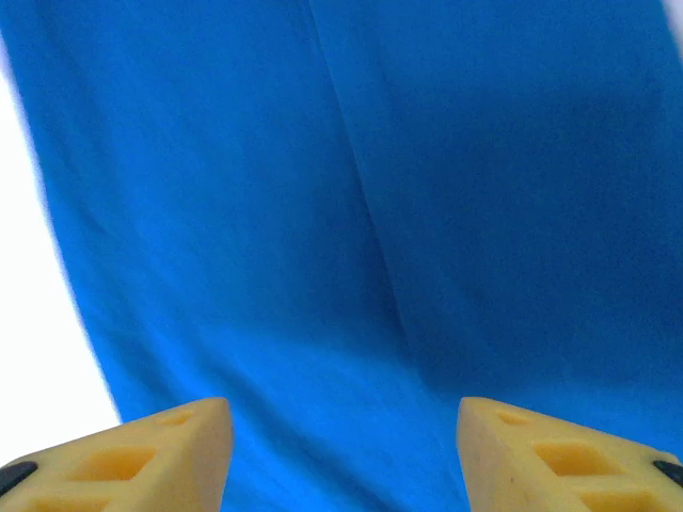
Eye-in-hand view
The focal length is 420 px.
The forward offset of the blue t-shirt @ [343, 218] from the gripper's fingertips along the tool axis is 6.6 cm.
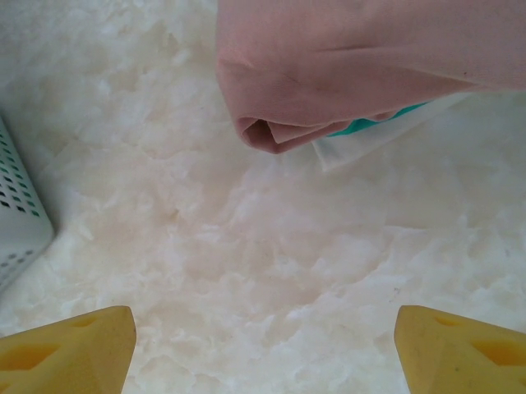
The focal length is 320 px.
The forward offset of the basket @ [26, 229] from the gripper's fingertips along the tool axis is 15.2 cm.
